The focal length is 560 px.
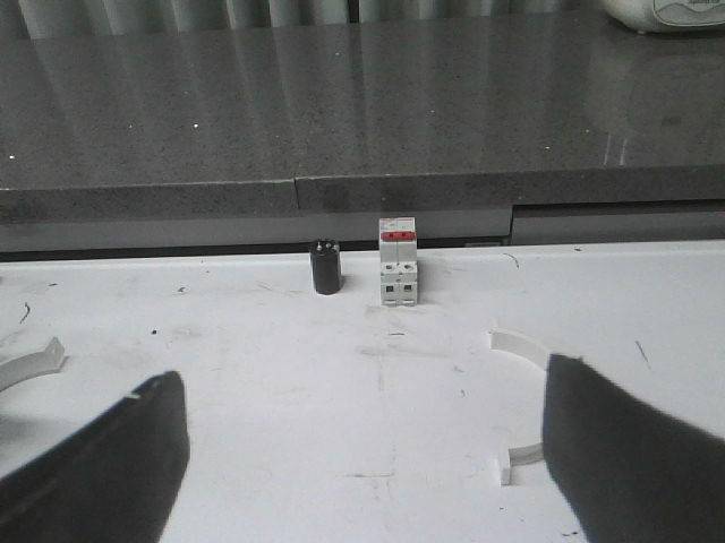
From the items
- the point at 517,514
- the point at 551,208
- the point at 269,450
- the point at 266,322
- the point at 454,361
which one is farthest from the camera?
the point at 551,208

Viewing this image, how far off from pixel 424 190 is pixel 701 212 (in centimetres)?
28.9

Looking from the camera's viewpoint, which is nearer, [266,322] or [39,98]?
[266,322]

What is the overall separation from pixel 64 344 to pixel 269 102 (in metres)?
0.395

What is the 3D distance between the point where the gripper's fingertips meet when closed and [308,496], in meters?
0.308

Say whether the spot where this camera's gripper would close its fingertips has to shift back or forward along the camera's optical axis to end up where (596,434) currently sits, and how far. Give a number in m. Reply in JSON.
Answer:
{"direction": "back", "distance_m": 0.021}

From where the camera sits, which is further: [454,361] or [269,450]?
[454,361]

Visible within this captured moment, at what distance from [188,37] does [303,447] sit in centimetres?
87.6

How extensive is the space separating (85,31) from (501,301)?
1077 mm

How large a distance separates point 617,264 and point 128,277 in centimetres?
51.9

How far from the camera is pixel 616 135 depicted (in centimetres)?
59.7

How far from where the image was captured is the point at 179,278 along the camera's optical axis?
606mm

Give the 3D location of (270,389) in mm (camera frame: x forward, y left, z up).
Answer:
(471, 75, -111)

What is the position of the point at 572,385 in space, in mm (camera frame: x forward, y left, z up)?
(103, -39, -23)

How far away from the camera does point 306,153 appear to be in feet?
2.020

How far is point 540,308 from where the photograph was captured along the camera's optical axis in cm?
52.9

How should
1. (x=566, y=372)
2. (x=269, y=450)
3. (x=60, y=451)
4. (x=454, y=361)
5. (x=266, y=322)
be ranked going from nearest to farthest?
(x=60, y=451) < (x=566, y=372) < (x=269, y=450) < (x=454, y=361) < (x=266, y=322)

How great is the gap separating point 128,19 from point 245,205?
0.772 m

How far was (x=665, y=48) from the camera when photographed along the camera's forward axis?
0.815 metres

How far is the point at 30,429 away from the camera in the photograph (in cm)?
45.5

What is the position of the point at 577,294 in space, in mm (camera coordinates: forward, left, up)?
(542, -211, -35)

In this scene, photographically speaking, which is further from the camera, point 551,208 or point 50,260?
point 50,260

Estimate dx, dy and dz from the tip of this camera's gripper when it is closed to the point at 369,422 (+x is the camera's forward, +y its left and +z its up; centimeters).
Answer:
(32.1, -0.6, -9.7)

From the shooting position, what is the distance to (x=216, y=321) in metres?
0.546

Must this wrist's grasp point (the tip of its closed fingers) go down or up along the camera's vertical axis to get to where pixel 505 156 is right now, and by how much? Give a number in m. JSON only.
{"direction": "up", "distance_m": 0.137}

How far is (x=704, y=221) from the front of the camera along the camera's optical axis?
588 mm

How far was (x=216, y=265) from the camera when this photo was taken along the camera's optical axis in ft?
2.037
